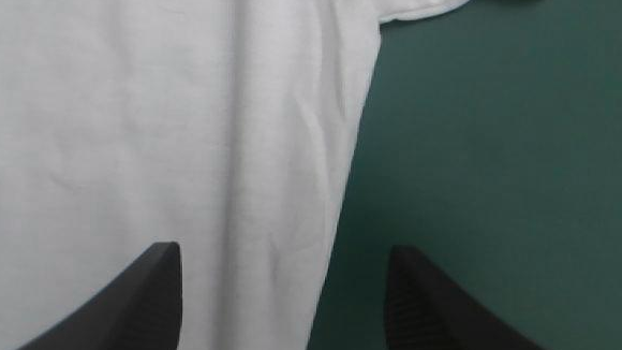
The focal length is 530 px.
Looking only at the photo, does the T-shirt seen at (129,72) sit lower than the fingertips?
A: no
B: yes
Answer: A
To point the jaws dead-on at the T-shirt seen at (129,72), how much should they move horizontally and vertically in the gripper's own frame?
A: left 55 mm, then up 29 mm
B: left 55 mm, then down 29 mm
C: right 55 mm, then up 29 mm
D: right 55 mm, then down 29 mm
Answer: A
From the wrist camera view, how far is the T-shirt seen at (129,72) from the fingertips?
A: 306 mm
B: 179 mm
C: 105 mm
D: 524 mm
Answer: C
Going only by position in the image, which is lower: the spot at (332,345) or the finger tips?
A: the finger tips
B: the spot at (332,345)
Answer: B
